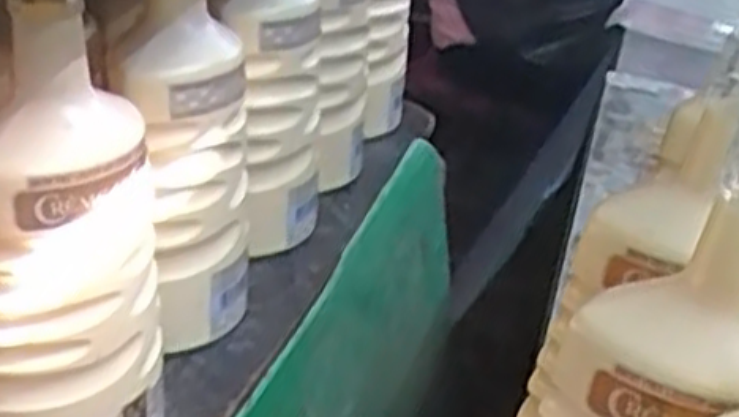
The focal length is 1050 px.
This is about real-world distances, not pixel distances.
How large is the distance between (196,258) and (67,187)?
15.1 centimetres

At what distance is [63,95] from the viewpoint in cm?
41.9

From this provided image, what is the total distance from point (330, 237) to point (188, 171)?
0.188 m

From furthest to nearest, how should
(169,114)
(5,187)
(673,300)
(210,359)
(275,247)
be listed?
(275,247) → (210,359) → (169,114) → (5,187) → (673,300)

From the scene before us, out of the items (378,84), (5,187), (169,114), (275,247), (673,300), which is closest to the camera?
(673,300)

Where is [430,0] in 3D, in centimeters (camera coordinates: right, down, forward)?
(7.9, -27.2, 138.8)

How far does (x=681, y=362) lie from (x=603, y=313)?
0.034 metres

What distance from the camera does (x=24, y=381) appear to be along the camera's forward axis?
447 mm

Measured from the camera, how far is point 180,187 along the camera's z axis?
0.544 meters

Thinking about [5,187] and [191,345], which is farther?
[191,345]

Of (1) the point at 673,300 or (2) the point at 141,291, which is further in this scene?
(2) the point at 141,291

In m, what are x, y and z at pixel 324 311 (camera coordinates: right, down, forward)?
(-0.028, 0.064, 0.643)

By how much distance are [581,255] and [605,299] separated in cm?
6.3

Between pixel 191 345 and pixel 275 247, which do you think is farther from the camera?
pixel 275 247

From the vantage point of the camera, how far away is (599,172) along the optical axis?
847mm

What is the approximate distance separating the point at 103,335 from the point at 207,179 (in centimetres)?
12.2

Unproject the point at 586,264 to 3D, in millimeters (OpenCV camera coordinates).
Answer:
(91, 24, 446)

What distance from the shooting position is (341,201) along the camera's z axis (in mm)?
742

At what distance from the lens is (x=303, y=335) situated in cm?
62.2

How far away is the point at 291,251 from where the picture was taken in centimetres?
68.1

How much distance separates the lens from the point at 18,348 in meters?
0.436

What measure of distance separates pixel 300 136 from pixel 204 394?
0.173m

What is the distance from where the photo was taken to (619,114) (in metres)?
0.925
